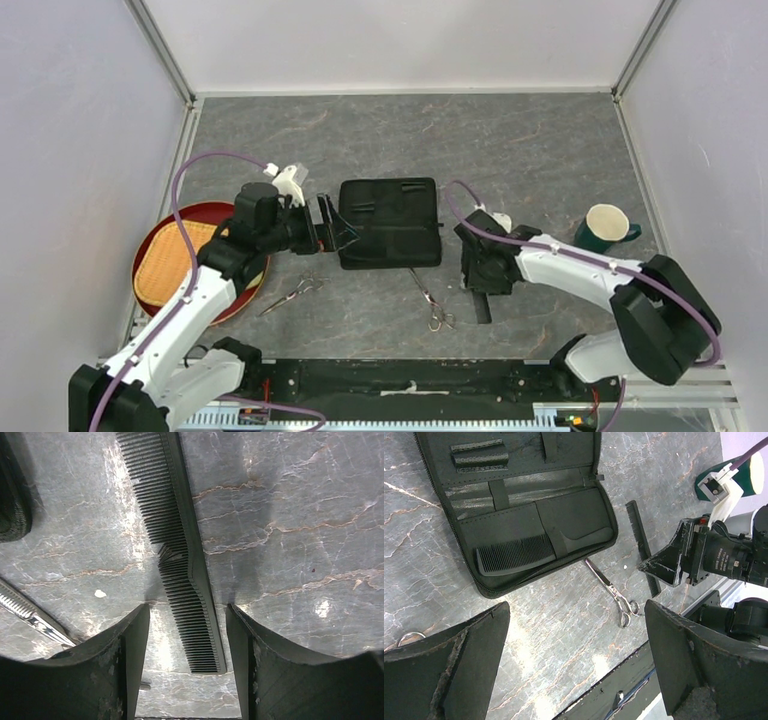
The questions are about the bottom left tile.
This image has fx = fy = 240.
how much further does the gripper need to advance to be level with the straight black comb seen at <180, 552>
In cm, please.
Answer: 1.5 centimetres
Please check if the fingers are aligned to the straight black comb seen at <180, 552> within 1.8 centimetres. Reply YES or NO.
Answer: NO
